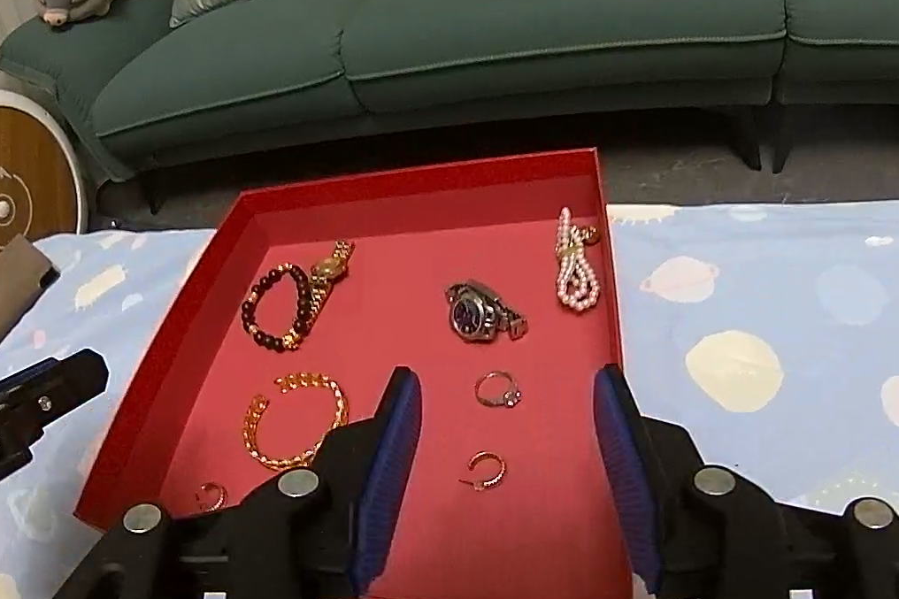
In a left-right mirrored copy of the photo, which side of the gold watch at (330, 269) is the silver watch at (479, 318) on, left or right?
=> left
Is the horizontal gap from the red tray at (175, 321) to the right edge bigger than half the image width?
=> yes
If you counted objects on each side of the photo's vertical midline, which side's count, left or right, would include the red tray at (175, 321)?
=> left
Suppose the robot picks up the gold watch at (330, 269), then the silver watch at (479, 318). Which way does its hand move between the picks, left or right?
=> right
